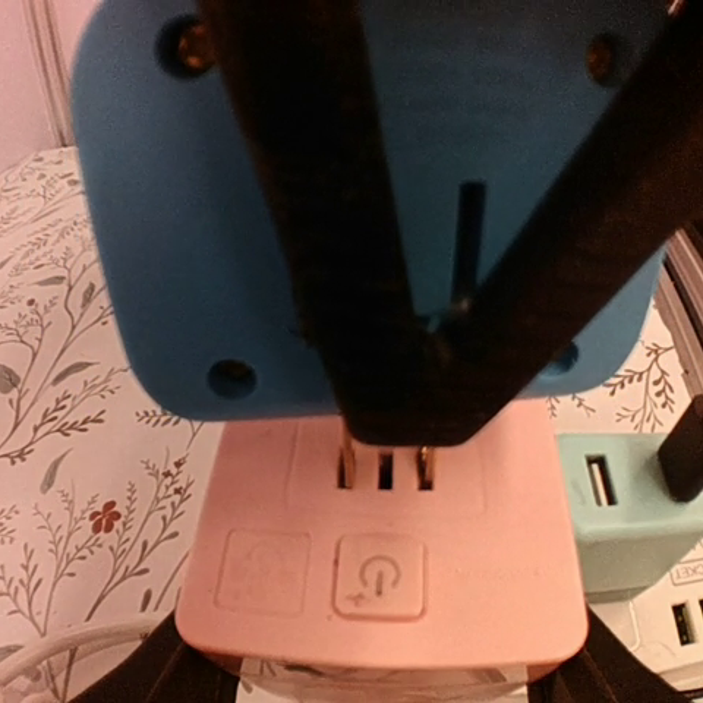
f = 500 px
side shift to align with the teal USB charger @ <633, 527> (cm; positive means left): -4.8
